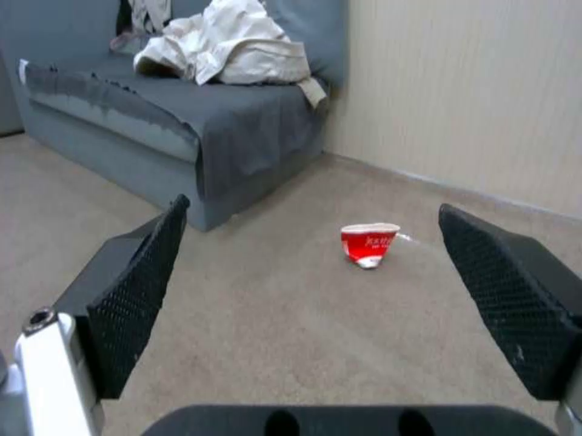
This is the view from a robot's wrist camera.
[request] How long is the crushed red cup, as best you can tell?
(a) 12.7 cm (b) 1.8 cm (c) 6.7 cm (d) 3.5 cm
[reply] a
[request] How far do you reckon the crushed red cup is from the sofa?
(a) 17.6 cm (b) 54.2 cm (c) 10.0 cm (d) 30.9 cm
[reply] b
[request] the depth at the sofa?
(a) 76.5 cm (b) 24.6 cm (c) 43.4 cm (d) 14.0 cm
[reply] a
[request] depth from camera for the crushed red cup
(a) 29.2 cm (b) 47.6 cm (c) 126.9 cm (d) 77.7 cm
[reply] d
